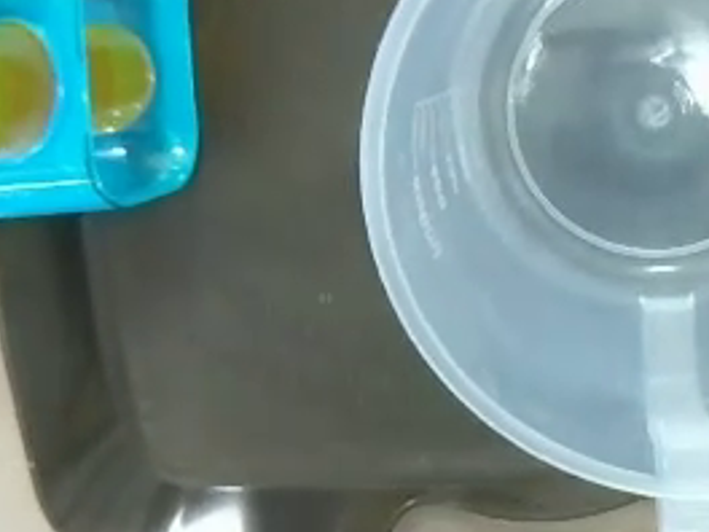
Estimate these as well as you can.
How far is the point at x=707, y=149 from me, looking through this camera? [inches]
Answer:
9.0
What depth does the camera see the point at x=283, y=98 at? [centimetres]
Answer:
25.3
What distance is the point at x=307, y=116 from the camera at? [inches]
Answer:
10.0
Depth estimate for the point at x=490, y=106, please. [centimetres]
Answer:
23.5
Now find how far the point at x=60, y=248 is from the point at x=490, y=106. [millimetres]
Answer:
125
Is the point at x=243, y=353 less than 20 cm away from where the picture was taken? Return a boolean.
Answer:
false
